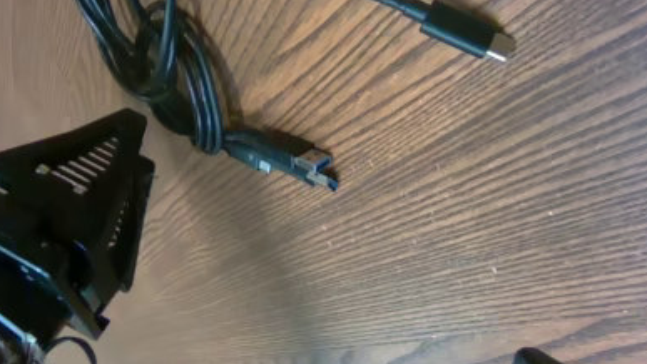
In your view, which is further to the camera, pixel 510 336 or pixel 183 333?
pixel 183 333

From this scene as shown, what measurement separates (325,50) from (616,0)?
0.113m

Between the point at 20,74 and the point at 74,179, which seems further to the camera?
the point at 20,74

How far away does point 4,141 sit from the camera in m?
0.690

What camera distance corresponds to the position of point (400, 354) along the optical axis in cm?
31.7

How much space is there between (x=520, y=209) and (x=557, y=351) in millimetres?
70

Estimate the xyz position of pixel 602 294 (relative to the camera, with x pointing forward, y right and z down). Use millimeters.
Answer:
(208, 102, 41)

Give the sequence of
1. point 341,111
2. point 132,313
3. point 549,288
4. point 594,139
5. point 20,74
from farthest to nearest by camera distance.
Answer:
point 132,313 → point 20,74 → point 341,111 → point 549,288 → point 594,139

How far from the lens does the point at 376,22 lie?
21.0 cm

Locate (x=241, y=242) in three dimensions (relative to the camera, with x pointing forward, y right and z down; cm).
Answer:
(37.7, -5.8, 4.2)

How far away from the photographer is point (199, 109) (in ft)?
0.994

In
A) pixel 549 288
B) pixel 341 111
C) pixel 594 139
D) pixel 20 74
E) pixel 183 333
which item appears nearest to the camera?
pixel 594 139

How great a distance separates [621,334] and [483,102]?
0.102 metres

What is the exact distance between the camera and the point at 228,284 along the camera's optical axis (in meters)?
0.430

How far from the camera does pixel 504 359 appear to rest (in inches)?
10.29

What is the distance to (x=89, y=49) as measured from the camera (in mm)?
383

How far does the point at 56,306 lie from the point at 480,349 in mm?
200

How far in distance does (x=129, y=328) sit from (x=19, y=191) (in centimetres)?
55.2

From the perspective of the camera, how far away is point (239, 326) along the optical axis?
0.457 metres

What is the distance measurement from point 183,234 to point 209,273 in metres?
0.038

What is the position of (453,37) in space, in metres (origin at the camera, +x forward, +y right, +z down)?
(0.182, 0.042, -0.048)

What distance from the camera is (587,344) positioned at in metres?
0.225
